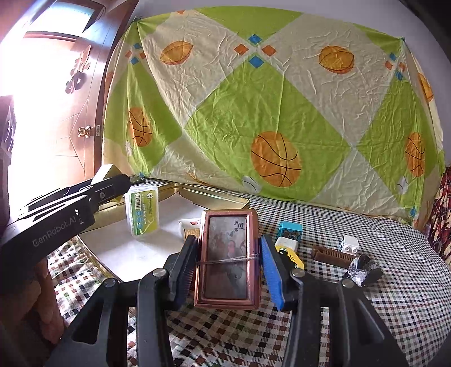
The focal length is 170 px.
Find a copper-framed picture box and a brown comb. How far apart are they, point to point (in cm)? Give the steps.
Copper-framed picture box: pixel (226, 258), depth ≈ 10.8 cm
Brown comb: pixel (329, 255), depth ≈ 23.1 cm
Offset across the image ≈ 17.4 cm
Depth offset = 23.1 - 10.8 = 12.3 cm
Total distance = √(offset across the image² + depth offset²) = √(17.4² + 12.3²) = 21.3 cm
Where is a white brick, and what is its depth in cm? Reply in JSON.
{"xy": [349, 244], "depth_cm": 23.4}
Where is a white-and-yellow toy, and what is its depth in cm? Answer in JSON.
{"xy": [289, 249], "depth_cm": 21.8}
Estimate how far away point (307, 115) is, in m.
0.423
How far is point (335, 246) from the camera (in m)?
0.284
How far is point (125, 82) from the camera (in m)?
0.544
